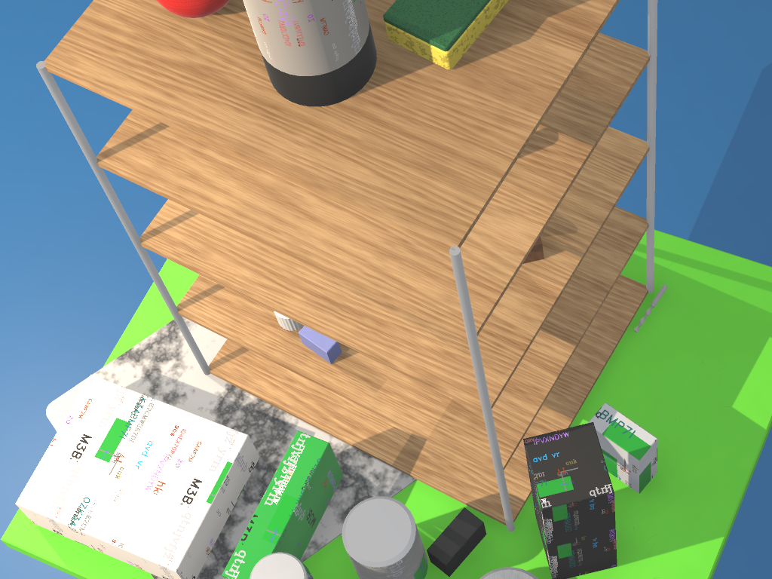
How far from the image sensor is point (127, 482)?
167.2cm

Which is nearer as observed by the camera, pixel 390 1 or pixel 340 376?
pixel 390 1

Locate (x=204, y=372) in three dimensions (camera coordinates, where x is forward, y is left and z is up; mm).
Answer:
(1786, 205, -94)

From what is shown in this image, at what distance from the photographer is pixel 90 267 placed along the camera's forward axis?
2847 mm

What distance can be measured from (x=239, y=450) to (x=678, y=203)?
4.254 ft

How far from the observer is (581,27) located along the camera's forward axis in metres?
1.24

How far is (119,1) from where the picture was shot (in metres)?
1.32

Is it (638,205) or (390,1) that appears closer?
(390,1)

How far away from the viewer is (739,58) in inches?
112.98

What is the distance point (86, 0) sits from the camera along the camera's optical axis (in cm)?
316.0

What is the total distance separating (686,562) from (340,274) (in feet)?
1.75

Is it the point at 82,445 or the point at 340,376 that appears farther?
the point at 82,445

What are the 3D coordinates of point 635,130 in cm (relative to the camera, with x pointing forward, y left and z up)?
(282.6, -44.8, 28.6)

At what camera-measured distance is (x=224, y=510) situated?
1684mm

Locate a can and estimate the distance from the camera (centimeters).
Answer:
(384,540), 155.0 centimeters

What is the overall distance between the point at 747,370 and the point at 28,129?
1746 millimetres

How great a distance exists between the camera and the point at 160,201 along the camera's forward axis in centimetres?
289.6

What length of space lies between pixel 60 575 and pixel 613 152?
1.42 m
